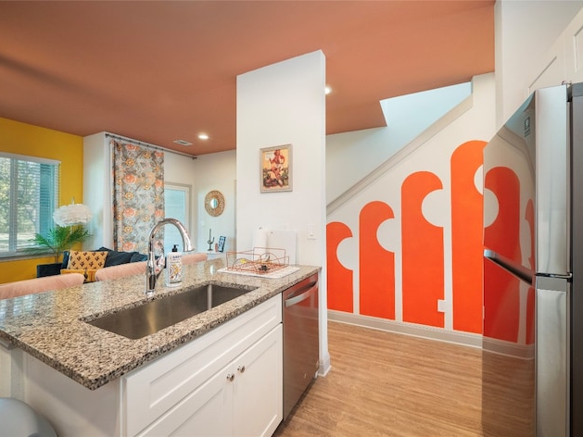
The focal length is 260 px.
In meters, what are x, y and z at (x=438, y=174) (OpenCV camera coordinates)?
(1.56, -0.47, 2.80)

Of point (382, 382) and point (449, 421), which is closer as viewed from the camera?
point (449, 421)

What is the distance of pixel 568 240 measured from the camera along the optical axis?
777 millimetres

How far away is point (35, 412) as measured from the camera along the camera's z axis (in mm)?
859

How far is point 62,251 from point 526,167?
5314mm

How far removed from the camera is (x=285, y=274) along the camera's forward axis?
5.92ft

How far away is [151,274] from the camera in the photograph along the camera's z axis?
4.42 feet

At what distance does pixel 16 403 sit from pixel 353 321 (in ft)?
9.65

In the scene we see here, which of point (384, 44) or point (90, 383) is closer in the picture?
point (90, 383)

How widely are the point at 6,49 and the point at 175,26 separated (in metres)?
1.47

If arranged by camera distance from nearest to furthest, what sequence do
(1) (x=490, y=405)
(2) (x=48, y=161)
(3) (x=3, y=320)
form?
(3) (x=3, y=320), (1) (x=490, y=405), (2) (x=48, y=161)

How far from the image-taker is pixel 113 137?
429 centimetres

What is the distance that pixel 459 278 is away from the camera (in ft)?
8.90

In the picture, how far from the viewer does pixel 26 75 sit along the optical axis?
2473 millimetres

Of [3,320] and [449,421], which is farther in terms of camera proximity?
[449,421]

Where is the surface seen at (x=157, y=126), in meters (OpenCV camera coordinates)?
(-2.03, -1.39, 3.97)

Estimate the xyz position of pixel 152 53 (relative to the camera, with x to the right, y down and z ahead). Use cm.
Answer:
(-114, -136, 216)

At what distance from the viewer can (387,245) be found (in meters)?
3.06

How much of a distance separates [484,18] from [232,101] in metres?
2.40

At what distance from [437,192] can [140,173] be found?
4.70 metres

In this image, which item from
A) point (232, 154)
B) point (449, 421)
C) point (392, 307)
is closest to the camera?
point (449, 421)

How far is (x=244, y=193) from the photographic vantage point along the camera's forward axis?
247 centimetres

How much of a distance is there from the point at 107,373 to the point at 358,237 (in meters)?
2.88
